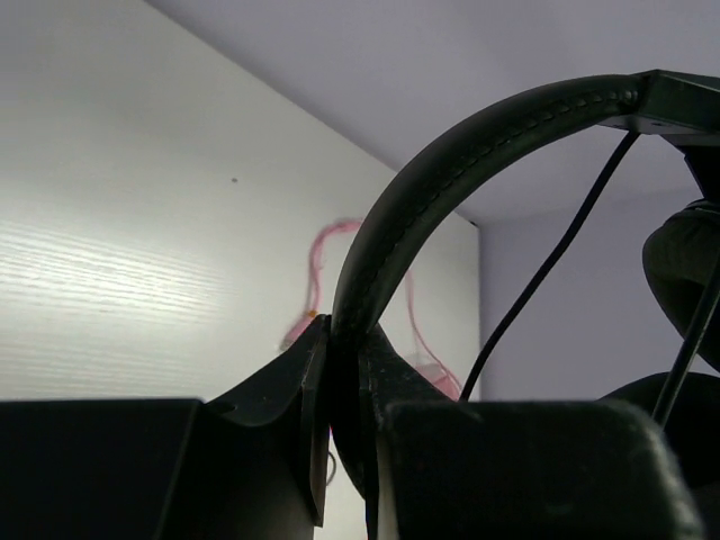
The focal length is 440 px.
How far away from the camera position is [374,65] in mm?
478

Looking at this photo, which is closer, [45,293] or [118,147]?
[45,293]

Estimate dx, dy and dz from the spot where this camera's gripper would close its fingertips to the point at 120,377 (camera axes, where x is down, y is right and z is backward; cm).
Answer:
(6.4, -18.6, -19.6)

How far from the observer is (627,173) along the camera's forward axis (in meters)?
0.684

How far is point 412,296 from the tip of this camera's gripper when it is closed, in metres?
0.550

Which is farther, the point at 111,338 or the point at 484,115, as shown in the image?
the point at 111,338

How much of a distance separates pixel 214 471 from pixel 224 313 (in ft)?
1.321

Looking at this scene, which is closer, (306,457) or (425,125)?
(306,457)

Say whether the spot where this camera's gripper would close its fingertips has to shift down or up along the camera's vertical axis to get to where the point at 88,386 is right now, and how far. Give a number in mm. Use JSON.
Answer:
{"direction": "down", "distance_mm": 66}

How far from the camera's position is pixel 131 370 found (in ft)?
1.155

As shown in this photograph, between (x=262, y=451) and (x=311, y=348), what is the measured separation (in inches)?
2.39

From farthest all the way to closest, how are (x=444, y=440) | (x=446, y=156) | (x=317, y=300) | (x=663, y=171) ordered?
(x=663, y=171) > (x=317, y=300) > (x=446, y=156) > (x=444, y=440)

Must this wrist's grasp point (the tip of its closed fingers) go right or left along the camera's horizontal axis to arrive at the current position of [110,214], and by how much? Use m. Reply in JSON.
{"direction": "left", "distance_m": 0.197}

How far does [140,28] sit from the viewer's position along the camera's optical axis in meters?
0.386

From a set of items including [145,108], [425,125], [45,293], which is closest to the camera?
[45,293]

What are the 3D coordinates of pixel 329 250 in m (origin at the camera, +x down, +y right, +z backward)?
(-0.032, -0.043, -0.551)

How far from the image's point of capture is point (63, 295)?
0.320 metres

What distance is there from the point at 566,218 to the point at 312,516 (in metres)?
0.858

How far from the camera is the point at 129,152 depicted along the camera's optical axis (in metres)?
0.369

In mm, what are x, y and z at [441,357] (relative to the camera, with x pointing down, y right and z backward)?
(137, 132, -745)

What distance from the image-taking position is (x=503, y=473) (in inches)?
1.22

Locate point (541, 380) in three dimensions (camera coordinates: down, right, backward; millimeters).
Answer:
(190, 325, -798)

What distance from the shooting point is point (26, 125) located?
1.024 feet

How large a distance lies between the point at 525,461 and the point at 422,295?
69.3 centimetres

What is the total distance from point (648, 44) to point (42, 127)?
543 millimetres

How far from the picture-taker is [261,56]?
474 millimetres

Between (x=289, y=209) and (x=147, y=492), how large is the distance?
48.9 centimetres
